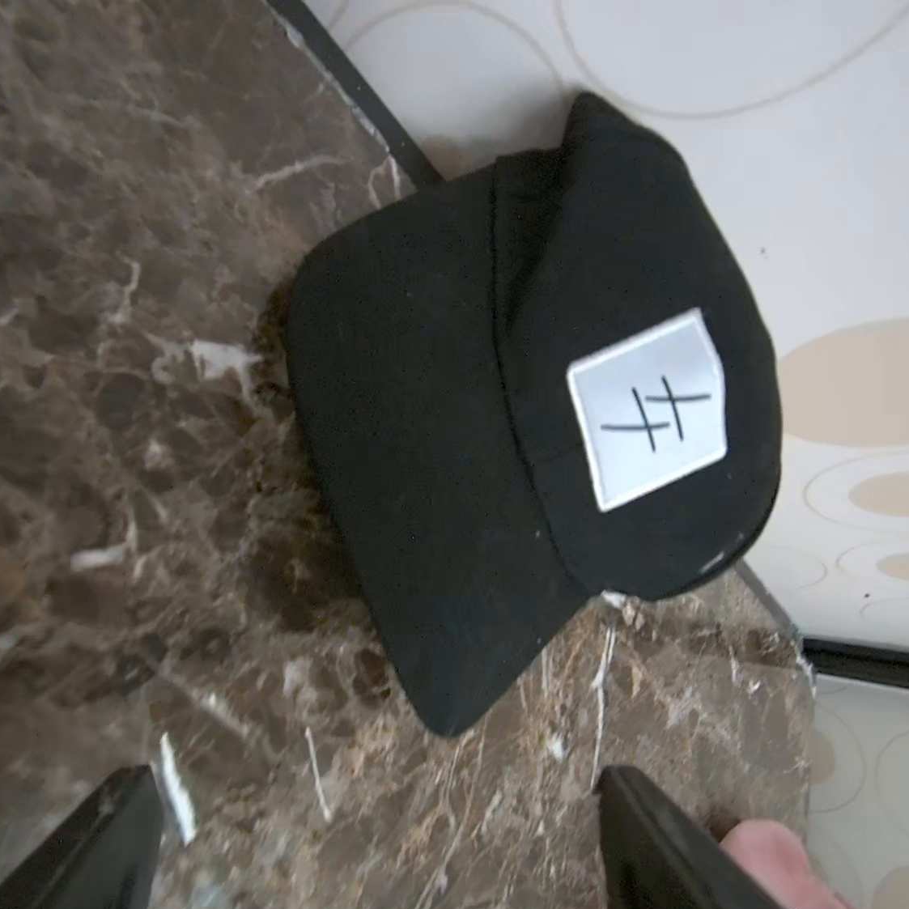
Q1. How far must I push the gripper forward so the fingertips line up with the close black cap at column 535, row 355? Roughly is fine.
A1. 4 inches

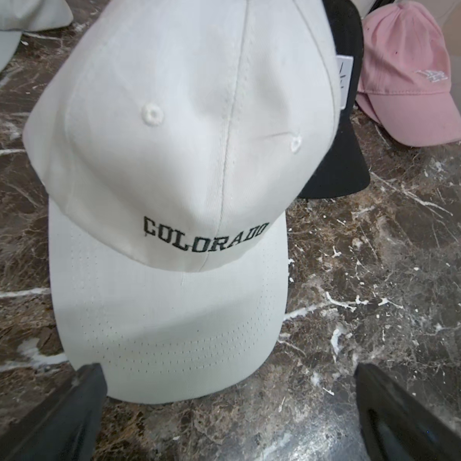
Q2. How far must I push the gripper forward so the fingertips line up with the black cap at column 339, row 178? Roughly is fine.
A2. 9 inches

